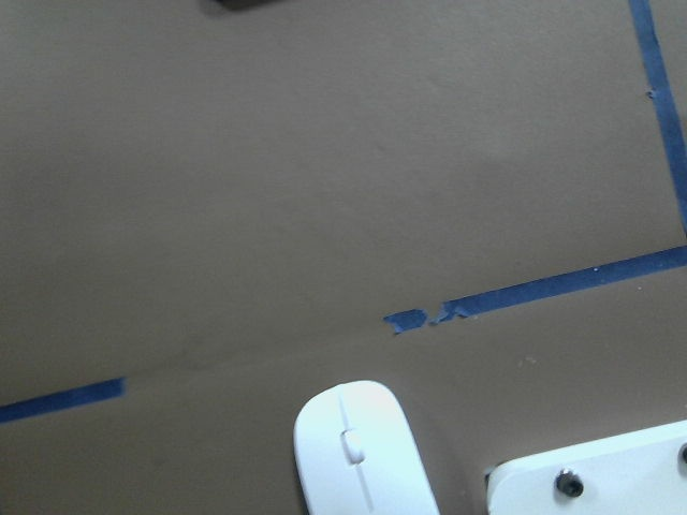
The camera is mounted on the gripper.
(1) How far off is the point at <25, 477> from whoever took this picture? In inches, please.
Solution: Around 9.3 inches
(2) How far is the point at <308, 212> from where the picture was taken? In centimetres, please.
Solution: Around 23.6 centimetres
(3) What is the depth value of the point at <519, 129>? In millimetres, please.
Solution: Around 234 millimetres
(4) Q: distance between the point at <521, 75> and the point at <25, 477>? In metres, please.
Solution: Around 0.302 metres
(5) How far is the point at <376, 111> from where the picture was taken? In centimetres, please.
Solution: Around 23.6 centimetres
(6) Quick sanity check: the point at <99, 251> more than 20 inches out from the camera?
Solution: No
